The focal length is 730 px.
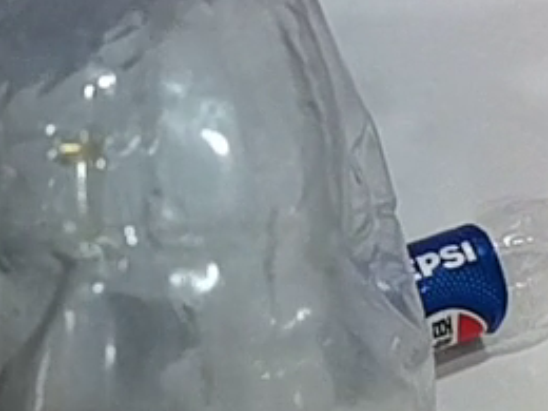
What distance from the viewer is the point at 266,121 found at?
0.064 metres

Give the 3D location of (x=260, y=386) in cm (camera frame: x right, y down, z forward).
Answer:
(-0.1, 1.5, 5.7)

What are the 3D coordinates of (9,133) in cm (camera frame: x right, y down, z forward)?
(-2.3, -0.6, 6.1)

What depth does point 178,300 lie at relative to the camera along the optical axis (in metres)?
0.057

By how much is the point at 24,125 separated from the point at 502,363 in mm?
360

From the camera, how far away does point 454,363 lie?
0.382m

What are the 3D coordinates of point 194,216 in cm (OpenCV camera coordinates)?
(-0.6, 0.1, 5.9)

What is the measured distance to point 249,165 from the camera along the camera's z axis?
6.2cm

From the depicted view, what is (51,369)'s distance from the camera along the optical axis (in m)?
0.055

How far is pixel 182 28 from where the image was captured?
0.213ft

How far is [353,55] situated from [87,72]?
517mm

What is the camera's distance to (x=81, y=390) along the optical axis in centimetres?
5.5

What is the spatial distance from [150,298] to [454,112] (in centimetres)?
47.6

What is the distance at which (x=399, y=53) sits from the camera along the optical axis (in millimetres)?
556

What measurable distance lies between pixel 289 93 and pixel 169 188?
0.015 meters

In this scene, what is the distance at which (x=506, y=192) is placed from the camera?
45.2 centimetres

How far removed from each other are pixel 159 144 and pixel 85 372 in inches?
0.79

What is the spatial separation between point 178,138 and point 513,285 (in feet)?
1.152
